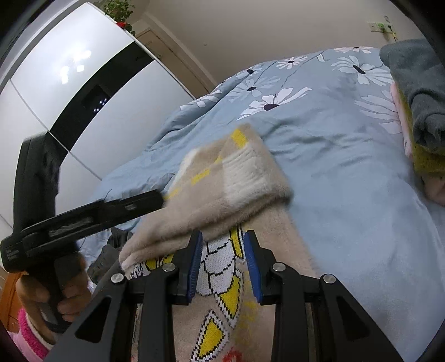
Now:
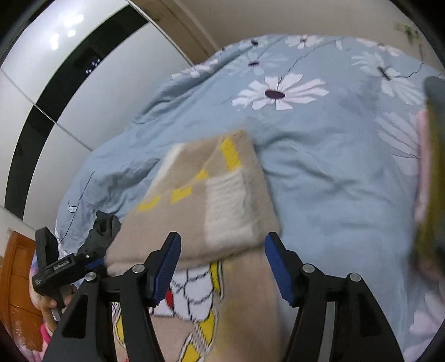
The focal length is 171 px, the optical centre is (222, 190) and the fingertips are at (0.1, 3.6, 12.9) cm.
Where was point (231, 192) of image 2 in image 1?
[244, 161]
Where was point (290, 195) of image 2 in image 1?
[294, 164]
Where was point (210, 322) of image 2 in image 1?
[234, 289]
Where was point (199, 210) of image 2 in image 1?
[218, 182]
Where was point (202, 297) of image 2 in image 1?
[224, 266]
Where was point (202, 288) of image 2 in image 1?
[224, 257]
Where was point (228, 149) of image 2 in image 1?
[237, 136]
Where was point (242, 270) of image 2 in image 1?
[263, 228]
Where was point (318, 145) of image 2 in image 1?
[309, 122]
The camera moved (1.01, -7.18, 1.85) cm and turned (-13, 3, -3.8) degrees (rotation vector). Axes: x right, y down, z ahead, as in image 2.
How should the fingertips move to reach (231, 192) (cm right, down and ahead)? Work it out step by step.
In image 1: (244, 161)
Lens distortion: small
With the camera's turn undone = (244, 161) rotated by (13, -3, 3.8) degrees = (239, 120)
Shift in y = 120 - 192 = -72 px
Pixels from centre = 120 - 190 = -70 px
Depth = (focal length * move down - pixels from centre * move ahead) / shift = (171 * (-7.18) - (-70) * 1.85) / (-72) = (-1227.78 - (-129.5)) / (-72) = -1098.28 / (-72) = 15.3 cm
Right of the camera = (x - centre x) * depth / focal length = (231 - 222) * 15.3 / 171 = 0.8 cm
Down from the camera = (y - centre y) * depth / focal length = (192 - 190) * 15.3 / 171 = 0.2 cm
From the fingertips = (right, down, depth) - fingertips = (0.8, 0.2, 15.3) - (0.1, 3.6, 12.9) = (0.7, -3.4, 2.4) cm
Between the fingers? no
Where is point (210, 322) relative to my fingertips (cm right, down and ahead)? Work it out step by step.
In image 1: (234, 289)
Lens distortion: too large to triangulate
Estimated depth: about 12.7 cm
Right of the camera: about -1.1 cm
Down from the camera: about 12.6 cm
From the fingertips = (right, down, depth) - fingertips = (-1.1, 12.6, 12.7) - (0.1, 3.6, 12.9) = (-1.2, 9.0, -0.2) cm
Between the fingers? no
